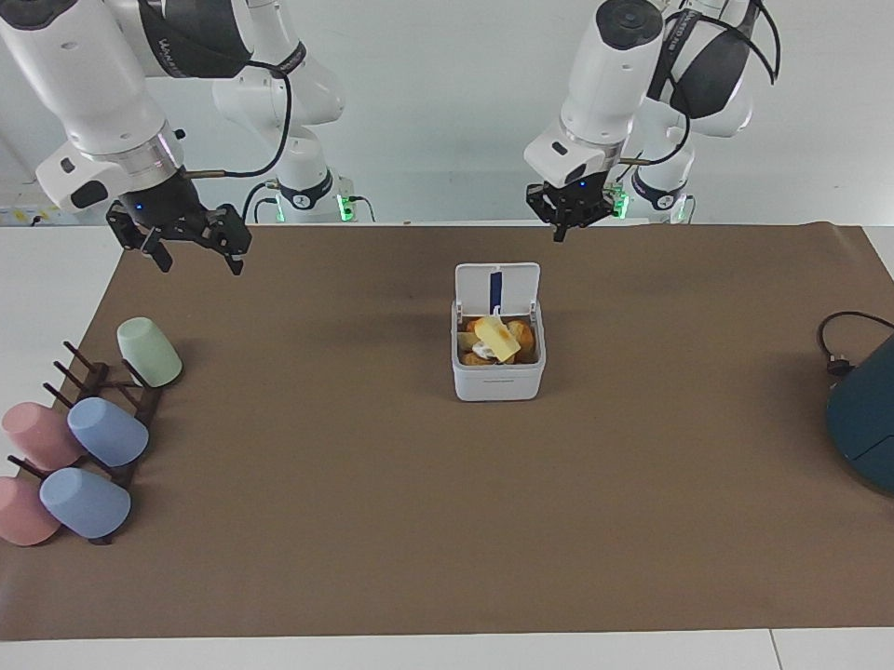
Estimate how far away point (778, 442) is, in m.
0.955
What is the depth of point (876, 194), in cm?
204.5
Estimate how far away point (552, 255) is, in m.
1.199
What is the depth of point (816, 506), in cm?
89.6
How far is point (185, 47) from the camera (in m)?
0.537
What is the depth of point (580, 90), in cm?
62.5
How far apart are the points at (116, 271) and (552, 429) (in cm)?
91.6
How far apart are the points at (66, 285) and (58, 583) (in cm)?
59.1
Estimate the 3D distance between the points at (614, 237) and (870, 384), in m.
0.556
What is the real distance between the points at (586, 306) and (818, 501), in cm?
50.5
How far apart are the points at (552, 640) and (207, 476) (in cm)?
57.7
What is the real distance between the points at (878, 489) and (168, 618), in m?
1.074
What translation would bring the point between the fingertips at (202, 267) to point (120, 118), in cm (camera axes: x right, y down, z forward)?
3.4, -10.9, -21.9
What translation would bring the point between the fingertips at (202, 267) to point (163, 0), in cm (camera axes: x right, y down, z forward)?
7.3, -21.6, -21.9
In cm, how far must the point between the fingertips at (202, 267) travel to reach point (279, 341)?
33.3
